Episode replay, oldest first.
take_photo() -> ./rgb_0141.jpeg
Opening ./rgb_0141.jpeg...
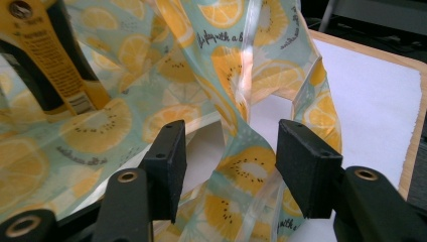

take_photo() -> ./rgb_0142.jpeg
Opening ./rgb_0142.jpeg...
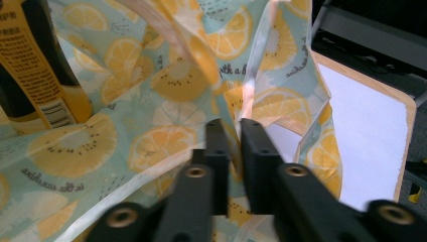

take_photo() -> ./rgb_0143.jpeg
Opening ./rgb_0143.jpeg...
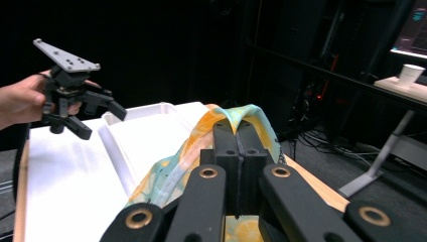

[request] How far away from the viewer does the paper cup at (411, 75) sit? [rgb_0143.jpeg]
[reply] 1.004 m
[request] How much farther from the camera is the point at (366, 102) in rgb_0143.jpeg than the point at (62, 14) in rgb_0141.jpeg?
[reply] 1.578 m
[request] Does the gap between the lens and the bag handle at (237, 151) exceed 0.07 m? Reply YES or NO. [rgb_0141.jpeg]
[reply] YES
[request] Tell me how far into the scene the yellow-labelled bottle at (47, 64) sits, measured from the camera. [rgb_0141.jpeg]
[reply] 0.169 m
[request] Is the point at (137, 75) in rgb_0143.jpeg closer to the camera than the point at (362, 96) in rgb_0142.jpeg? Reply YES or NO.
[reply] NO
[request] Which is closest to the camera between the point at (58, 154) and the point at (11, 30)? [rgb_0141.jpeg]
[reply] the point at (11, 30)
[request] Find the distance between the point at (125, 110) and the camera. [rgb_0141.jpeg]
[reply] 0.198 m
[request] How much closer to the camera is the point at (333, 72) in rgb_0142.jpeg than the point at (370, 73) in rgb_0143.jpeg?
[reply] 1.037 m
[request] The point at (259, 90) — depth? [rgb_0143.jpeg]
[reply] 1.620 m
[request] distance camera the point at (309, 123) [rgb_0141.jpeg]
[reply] 0.158 m
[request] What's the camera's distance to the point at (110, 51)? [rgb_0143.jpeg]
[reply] 1.191 m
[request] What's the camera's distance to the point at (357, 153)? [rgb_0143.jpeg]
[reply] 1.761 m
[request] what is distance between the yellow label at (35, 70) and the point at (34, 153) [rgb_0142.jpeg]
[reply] 0.056 m
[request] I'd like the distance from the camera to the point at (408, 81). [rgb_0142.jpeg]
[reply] 1.601 m
